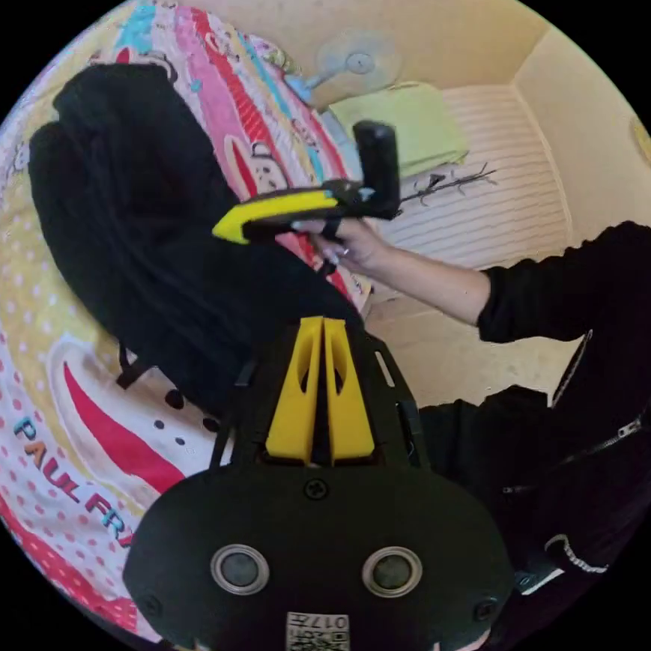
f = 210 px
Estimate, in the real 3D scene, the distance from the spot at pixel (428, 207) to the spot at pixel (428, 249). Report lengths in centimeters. Approx. 54.2 cm
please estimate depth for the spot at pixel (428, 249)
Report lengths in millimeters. Approx. 2447 mm
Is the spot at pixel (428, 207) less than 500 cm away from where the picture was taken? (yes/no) Yes
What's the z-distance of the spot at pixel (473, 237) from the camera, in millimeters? Approx. 2200 mm
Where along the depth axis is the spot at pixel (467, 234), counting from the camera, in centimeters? Approx. 220.1 cm
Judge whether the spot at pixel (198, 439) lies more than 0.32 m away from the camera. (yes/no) No
